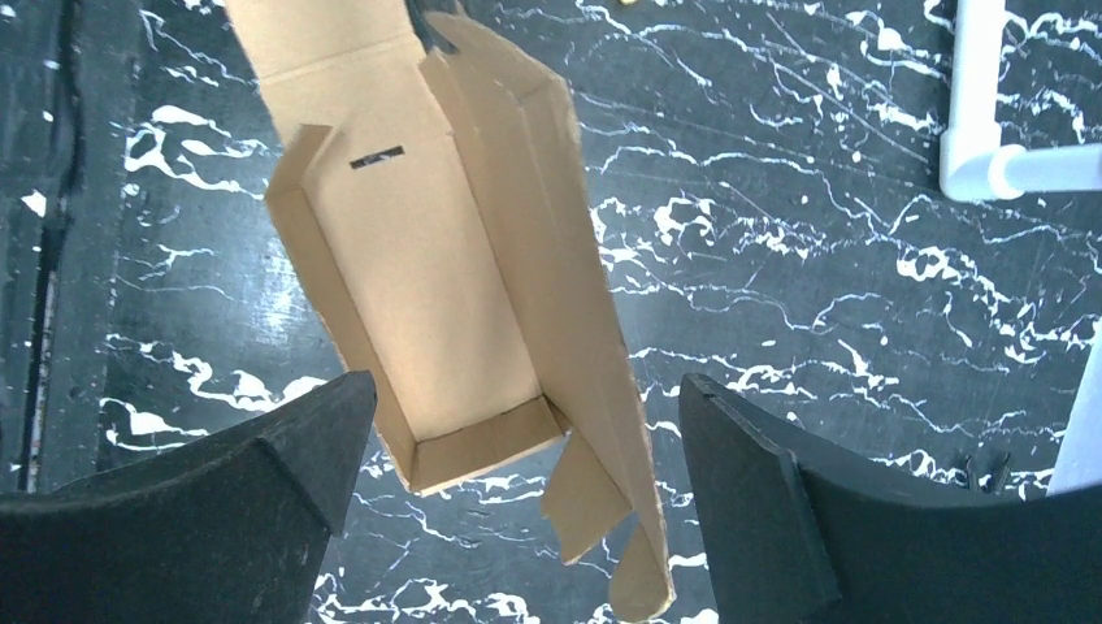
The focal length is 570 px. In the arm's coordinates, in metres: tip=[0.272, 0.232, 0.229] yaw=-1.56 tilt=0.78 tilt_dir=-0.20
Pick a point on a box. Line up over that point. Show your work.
Box: at (426, 195)
Spot straight below the gripper: (470, 311)
Error right in the picture ≈ -0.023 m
Error up in the picture ≈ 0.067 m
Picture right, in the arm's axes = (cos(yaw), sin(yaw)) = (cos(-1.56), sin(-1.56)) = (0.011, -1.000)
Picture up, in the arm's axes = (-sin(yaw), cos(yaw)) = (1.000, 0.011)
Move = error right × picture right + error up × picture up = -0.023 × (0.011, -1.000) + 0.067 × (1.000, 0.011) = (0.067, 0.024) m
Target = tip + move = (0.272, 0.232) + (0.067, 0.024) = (0.339, 0.256) m
Distance to move = √(0.067² + 0.024²) = 0.071 m
Already lined up (within 0.02 m)? 0.071 ≥ 0.02, so no
